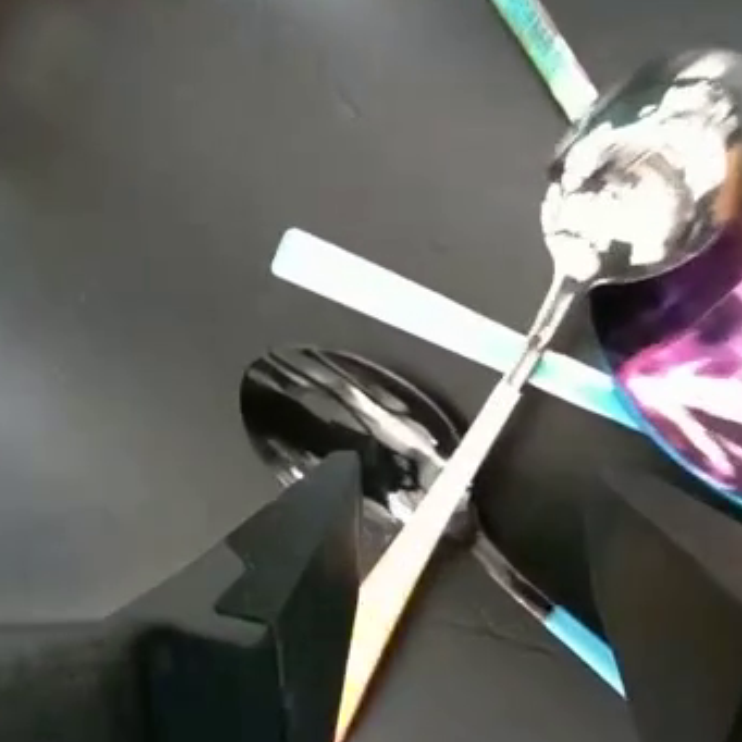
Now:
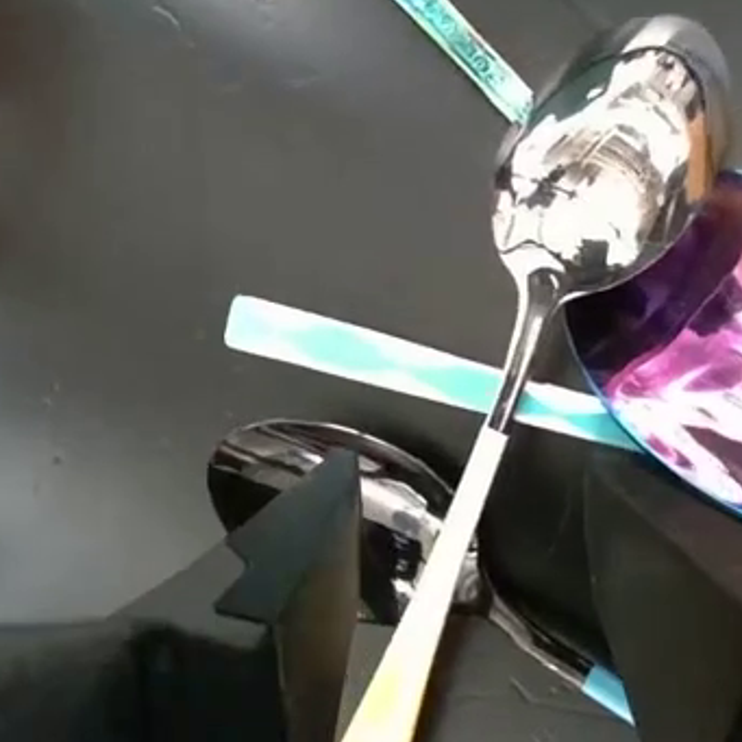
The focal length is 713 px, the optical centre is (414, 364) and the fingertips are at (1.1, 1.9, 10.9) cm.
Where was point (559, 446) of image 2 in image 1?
[564, 412]
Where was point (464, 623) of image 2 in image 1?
[447, 553]
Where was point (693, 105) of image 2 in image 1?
[732, 136]
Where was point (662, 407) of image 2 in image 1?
[665, 386]
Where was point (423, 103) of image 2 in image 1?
[484, 82]
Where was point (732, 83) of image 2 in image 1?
out of view
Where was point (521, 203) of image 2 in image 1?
[568, 195]
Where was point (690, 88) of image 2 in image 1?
[733, 121]
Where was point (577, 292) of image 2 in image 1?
[605, 280]
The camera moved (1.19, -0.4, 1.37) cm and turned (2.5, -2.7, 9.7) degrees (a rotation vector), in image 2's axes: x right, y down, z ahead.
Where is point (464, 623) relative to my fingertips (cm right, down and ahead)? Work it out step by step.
In image 1: (447, 553)
Lens distortion: small
Corrected for the turn = (447, 553) rotated by (-2.5, 2.7, -9.7) degrees = (516, 576)
Parallax in x = 516 − 464 = 52 px
Pixels from centre = 516 − 414 = 102 px
Depth = (focal length × move right − pixels from centre × move ahead) ÷ parallax = (713 × 1.19 − 102 × 1.37) ÷ 52 = (848.47 − 139.74) ÷ 52 = 708.73 ÷ 52 = 13.6 cm
Right of the camera = (x − centre x) × depth ÷ focal length = (464 − 414) × 13.6 ÷ 713 = 1.0 cm
Down from the camera = (y − centre y) × depth ÷ focal length = (623 − 364) × 13.6 ÷ 713 = 4.9 cm
Offset = (right, down, depth) − fingertips = (1.0, 4.9, 13.6) − (1.1, 1.9, 10.9) = (-0.1, 3.0, 2.7) cm
Would closing now pinch that exact spot? no
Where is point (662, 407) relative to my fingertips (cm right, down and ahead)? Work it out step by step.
In image 1: (665, 386)
Lens distortion: small
Corrected for the turn = (665, 386) rotated by (-2.5, 2.7, -9.7) degrees = (706, 371)
Parallax in x = 706 − 662 = 44 px
Pixels from centre = 706 − 414 = 292 px
Depth = (focal length × move right − pixels from centre × move ahead) ÷ parallax = (713 × 1.19 − 292 × 1.37) ÷ 44 = (848.47 − 400.04) ÷ 44 = 448.43 ÷ 44 = 10.2 cm
Right of the camera = (x − centre x) × depth ÷ focal length = (662 − 414) × 10.2 ÷ 713 = 3.5 cm
Down from the camera = (y − centre y) × depth ÷ focal length = (407 − 364) × 10.2 ÷ 713 = 0.6 cm
Offset = (right, down, depth) − fingertips = (3.5, 0.6, 10.2) − (1.1, 1.9, 10.9) = (2.4, -1.3, -0.7) cm
Would closing now pinch that exact spot? maybe
